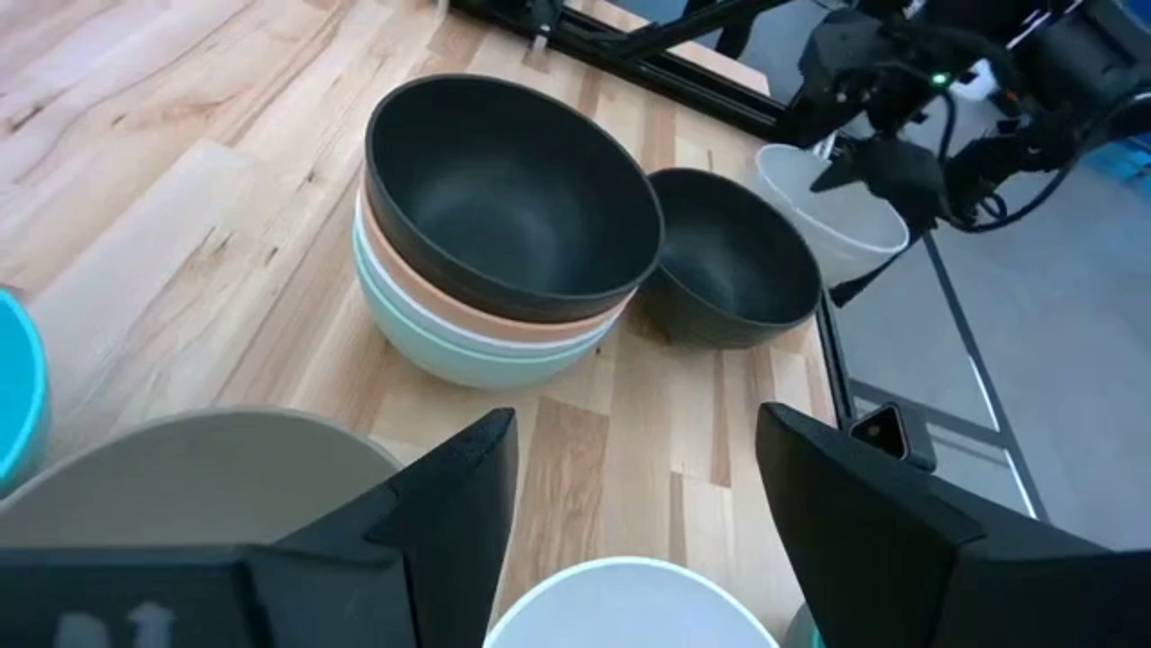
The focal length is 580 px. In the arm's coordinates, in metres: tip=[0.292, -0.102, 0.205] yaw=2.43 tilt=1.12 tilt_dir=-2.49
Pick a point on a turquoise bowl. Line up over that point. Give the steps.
Turquoise bowl: at (26, 413)
Going straight down, the gripper lands: below the picture
Gap right in the picture ~ -0.163 m
Gap up in the picture ~ 0.057 m
Picture right, in the arm's axes = (cos(yaw), sin(yaw)) = (cos(2.43), sin(2.43)) = (-0.757, 0.653)
Picture up, in the arm's axes = (-sin(yaw), cos(yaw)) = (-0.653, -0.757)
Move = gap right * picture right + gap up * picture up = -0.163 * (-0.757, 0.653) + 0.057 * (-0.653, -0.757) = (0.086, -0.150) m
New position = tip + move = (0.292, -0.102) + (0.086, -0.150) = (0.378, -0.252) m
Distance to move = sqrt(0.086**2 + (-0.150)**2) = 0.173 m
Already lined up (within 0.02 m)? 0.173 >= 0.02, so no
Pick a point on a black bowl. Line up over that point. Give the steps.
Black bowl: at (513, 200)
Going straight down, the gripper lands: below the picture
Gap right in the picture ~ -0.003 m
Gap up in the picture ~ 0.232 m
Picture right, in the arm's axes = (cos(yaw), sin(yaw)) = (cos(2.43), sin(2.43)) = (-0.757, 0.653)
Picture up, in the arm's axes = (-sin(yaw), cos(yaw)) = (-0.653, -0.757)
Move = gap right * picture right + gap up * picture up = -0.003 * (-0.757, 0.653) + 0.232 * (-0.653, -0.757) = (-0.149, -0.178) m
New position = tip + move = (0.292, -0.102) + (-0.149, -0.178) = (0.143, -0.280) m
Distance to move = sqrt((-0.149)**2 + (-0.178)**2) = 0.232 m
Already lined up (within 0.02 m)? 0.232 >= 0.02, so no
